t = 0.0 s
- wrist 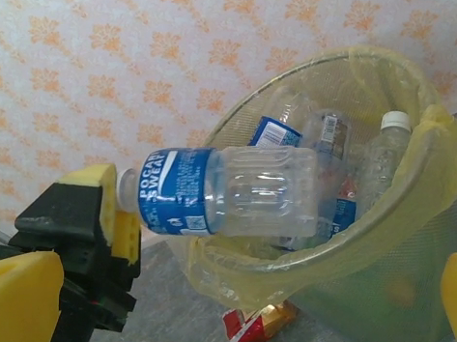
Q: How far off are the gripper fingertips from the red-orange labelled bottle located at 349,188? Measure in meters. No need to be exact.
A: 0.33 meters
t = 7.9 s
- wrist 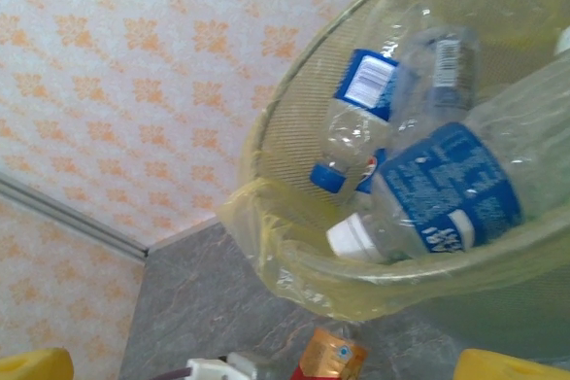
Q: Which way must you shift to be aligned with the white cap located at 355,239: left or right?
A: right
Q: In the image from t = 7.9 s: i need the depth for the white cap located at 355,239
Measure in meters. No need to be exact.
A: 0.21 meters
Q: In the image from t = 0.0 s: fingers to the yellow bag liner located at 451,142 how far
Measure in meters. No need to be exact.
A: 0.24 meters
